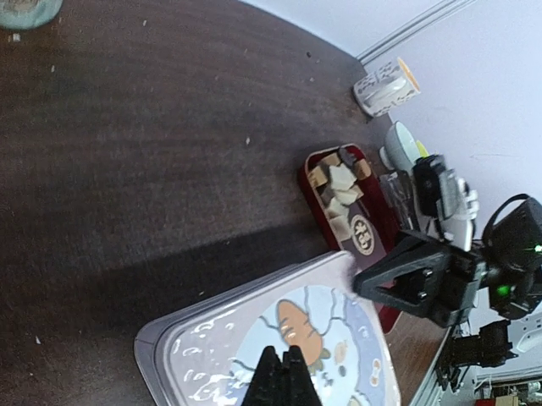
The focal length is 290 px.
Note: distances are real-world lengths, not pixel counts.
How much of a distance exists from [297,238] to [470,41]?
2.344 feet

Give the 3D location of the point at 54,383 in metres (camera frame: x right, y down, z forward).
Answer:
(-0.131, 0.101, 0.110)

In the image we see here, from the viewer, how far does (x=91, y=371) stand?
129 millimetres

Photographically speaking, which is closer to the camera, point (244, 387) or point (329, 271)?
point (244, 387)

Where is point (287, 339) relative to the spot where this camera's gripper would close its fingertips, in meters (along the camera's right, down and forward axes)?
(0.005, 0.025, 0.069)

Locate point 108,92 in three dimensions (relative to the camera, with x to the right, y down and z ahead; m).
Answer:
(-0.141, -0.099, 0.194)

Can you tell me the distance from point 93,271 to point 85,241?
0.067 ft

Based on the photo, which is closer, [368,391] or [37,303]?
[37,303]

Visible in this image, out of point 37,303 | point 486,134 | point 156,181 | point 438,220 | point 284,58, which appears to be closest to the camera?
point 37,303

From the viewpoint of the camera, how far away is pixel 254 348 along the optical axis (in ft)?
0.480

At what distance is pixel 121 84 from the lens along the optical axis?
205 mm

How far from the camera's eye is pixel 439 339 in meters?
0.467

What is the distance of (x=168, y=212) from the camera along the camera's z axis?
20.3 centimetres

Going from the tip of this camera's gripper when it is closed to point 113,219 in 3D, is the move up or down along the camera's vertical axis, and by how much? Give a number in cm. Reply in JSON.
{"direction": "up", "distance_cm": 4.7}

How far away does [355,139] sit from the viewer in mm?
462

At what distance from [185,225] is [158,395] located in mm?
124

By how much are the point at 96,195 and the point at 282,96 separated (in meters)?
0.270

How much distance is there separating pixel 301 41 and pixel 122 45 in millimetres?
368

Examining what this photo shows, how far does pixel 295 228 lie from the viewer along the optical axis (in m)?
0.290

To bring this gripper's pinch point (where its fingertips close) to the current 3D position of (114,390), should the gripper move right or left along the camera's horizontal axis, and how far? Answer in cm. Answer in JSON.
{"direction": "left", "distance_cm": 10.3}

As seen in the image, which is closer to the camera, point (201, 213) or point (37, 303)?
point (37, 303)

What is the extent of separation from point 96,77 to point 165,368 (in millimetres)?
225

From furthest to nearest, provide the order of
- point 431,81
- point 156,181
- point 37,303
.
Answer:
point 431,81
point 156,181
point 37,303

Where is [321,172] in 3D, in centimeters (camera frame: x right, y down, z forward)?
(4.8, -4.4, 31.1)

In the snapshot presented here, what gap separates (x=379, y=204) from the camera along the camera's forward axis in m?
0.412

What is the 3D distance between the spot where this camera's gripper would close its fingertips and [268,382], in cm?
2.5

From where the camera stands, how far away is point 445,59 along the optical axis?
0.591m
